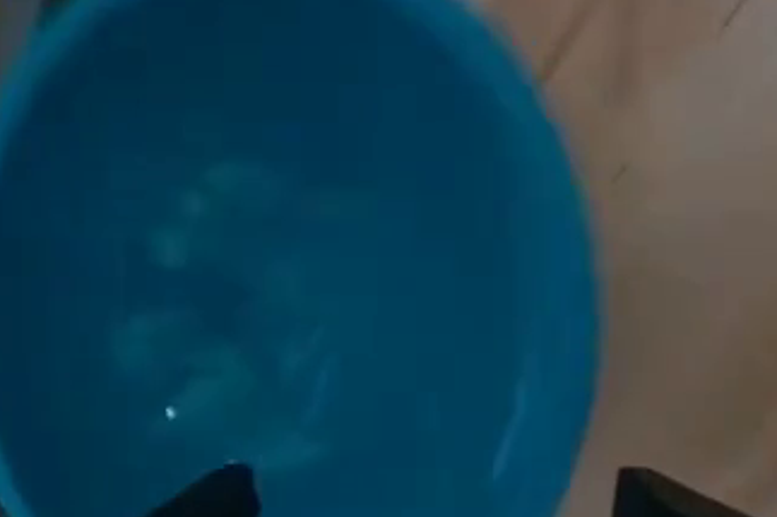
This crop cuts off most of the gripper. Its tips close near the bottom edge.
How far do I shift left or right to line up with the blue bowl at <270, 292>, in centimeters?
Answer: From here, 3.9 centimetres left.
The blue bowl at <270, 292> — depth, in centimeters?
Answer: Roughly 19.4 centimetres.
